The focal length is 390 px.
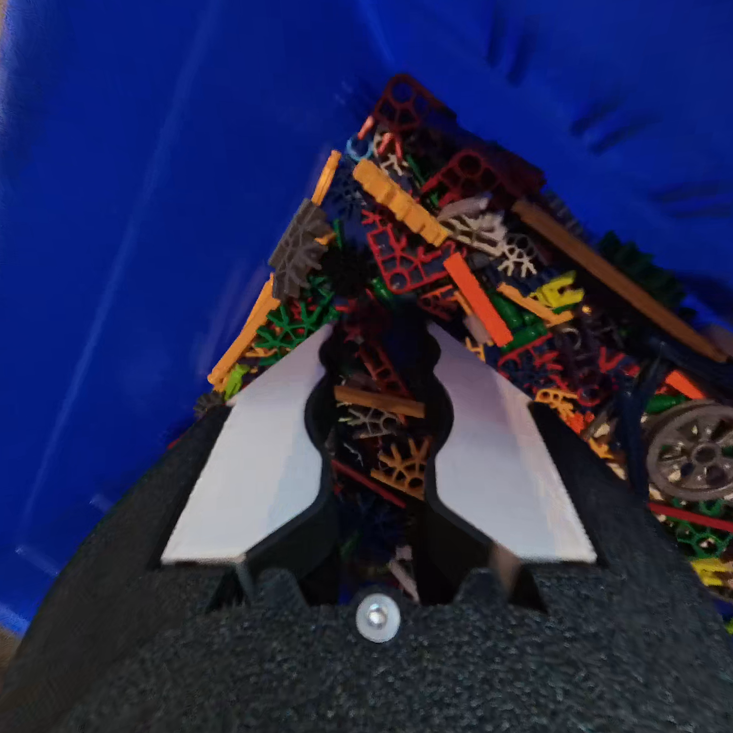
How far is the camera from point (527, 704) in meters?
0.04

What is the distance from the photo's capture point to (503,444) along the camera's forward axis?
0.268 feet

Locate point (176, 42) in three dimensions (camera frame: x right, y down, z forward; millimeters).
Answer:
(-33, -56, 70)

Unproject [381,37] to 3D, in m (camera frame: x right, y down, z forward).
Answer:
(0.005, -0.091, 0.108)

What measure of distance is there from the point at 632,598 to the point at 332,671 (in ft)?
0.14

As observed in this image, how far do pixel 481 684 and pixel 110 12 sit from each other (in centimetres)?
10.4

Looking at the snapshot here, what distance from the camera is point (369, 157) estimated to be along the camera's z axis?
139 millimetres

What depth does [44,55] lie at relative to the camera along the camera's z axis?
58 millimetres

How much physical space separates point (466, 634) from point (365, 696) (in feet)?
0.05

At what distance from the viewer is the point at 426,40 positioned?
0.09 meters

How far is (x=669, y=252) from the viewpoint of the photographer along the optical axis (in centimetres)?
10.2

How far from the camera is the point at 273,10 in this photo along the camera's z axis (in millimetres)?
80

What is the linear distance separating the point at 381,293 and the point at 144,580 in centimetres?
11.6

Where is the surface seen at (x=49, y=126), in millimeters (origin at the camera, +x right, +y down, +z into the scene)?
(-49, -38, 64)

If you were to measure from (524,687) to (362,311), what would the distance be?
5.05 inches

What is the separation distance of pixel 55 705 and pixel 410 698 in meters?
0.04

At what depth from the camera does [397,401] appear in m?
0.16

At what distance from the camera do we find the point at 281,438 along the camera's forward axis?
8.6 cm
